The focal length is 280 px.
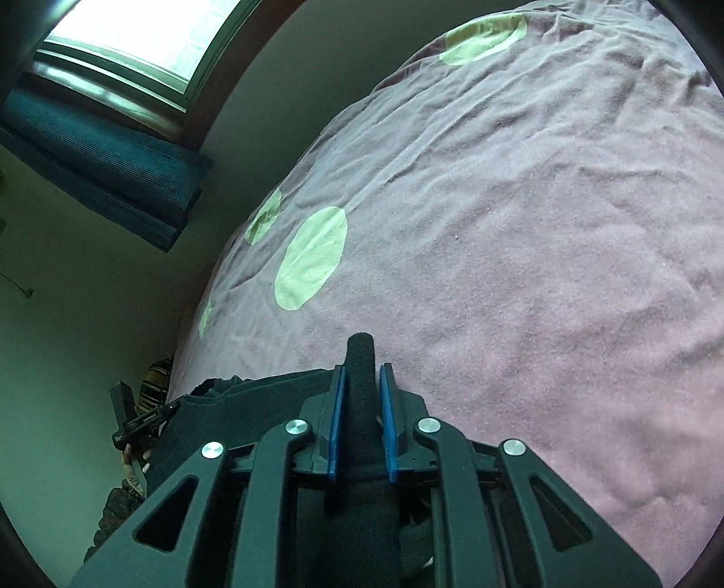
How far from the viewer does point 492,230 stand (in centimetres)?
12.5

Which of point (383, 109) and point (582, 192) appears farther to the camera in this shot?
point (383, 109)

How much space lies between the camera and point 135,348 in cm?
96.6

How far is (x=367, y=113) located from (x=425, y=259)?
9.81 inches

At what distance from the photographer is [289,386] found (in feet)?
0.588

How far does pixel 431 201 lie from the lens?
163 millimetres

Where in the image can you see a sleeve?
(121,502)

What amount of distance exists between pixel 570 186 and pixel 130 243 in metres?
1.320

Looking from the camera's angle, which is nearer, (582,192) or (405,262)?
(582,192)

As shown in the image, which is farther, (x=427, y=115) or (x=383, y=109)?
(x=383, y=109)

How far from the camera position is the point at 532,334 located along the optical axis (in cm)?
9.3

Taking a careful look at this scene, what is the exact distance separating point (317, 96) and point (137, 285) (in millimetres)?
1217

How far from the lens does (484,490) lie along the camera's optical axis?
0.060 metres

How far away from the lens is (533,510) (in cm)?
4.3

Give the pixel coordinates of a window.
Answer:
(150, 32)

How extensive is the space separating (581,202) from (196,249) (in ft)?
3.464

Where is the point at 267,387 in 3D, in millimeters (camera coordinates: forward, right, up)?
(192, -73, -61)

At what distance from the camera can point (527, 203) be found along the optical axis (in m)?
0.115

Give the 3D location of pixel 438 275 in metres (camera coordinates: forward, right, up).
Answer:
(0.139, 0.037, 0.015)
